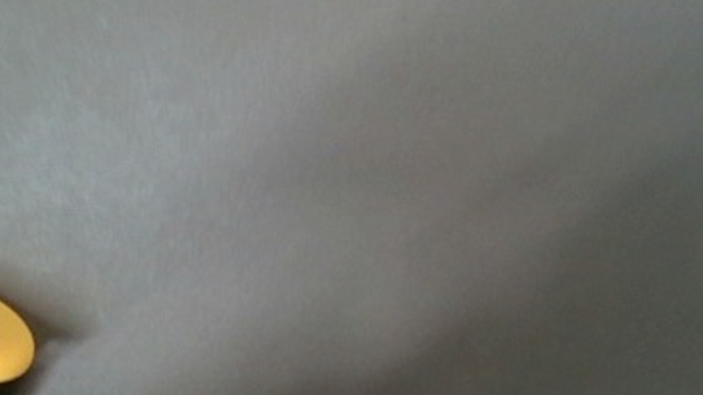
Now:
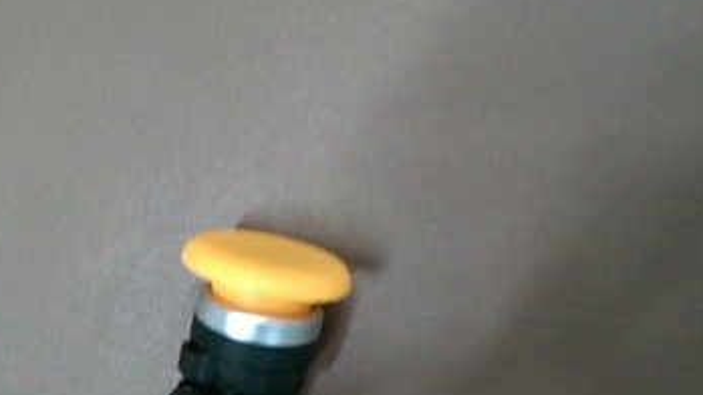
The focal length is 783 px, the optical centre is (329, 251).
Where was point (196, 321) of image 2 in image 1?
out of view
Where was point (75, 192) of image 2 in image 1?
out of view
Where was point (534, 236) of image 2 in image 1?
[217, 354]
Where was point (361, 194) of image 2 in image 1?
[73, 273]
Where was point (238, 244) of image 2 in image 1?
out of view
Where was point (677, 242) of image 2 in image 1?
[335, 392]
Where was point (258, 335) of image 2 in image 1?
out of view
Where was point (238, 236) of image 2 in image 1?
out of view
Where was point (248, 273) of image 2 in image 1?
out of view
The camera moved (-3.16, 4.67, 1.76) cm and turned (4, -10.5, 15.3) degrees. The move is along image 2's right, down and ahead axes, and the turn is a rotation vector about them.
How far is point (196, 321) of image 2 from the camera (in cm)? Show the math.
Same point in image 1: out of view, so can't triangulate
Estimated depth ~ 17.2 cm
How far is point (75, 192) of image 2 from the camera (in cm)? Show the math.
Same point in image 1: out of view, so can't triangulate
Estimated depth ~ 20.6 cm
